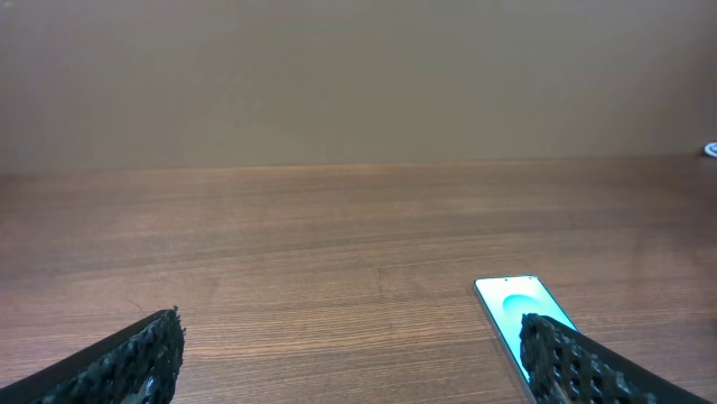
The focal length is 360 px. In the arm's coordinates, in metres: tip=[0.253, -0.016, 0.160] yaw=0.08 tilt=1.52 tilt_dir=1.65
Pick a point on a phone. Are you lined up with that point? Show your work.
Phone: pixel (513, 296)
Going straight down, the gripper lands: below the image
Gap right in the image ≈ 0.152 m
Gap up in the image ≈ 0.191 m
Image right, in the arm's axes = (cos(yaw), sin(yaw)) = (cos(0.08), sin(0.08)) = (0.997, 0.080)
Image up, in the arm's axes = (-sin(yaw), cos(yaw)) = (-0.080, 0.997)
Move = gap right × image right + gap up × image up = 0.152 × (0.997, 0.080) + 0.191 × (-0.080, 0.997) = (0.136, 0.203) m
New position = tip + move = (0.253, -0.016) + (0.136, 0.203) = (0.389, 0.187) m
Length of the move = √(0.136² + 0.203²) = 0.244 m
Lined up (within 0.02 m)? 0.244 ≥ 0.02, so no
